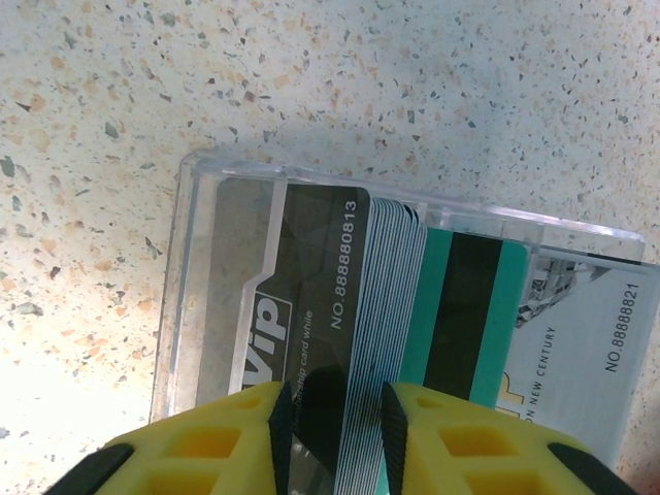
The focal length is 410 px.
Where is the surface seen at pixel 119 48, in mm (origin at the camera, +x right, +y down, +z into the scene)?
(-58, -55, 109)

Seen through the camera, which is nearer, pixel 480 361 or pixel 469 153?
pixel 480 361

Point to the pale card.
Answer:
[588, 351]

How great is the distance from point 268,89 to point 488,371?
10.2 cm

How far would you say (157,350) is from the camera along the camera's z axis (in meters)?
0.126

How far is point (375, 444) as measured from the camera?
9.2 centimetres

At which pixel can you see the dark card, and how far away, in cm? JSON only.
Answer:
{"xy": [309, 258], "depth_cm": 8.8}

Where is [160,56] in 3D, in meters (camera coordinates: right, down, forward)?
(-0.048, -0.055, 0.113)

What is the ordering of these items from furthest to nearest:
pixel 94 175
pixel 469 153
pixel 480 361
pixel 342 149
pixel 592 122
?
pixel 592 122, pixel 469 153, pixel 342 149, pixel 94 175, pixel 480 361

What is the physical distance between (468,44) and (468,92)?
0.017m

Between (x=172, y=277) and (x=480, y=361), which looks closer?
(x=480, y=361)

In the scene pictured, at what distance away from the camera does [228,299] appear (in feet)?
0.433

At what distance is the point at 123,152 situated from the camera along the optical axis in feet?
0.372

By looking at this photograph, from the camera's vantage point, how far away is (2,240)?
106mm

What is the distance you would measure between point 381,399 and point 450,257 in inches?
1.39

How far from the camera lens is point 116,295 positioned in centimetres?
11.9

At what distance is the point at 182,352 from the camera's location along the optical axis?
0.424ft

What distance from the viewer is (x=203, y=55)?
11.7cm

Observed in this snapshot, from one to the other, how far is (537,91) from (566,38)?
1.04 inches
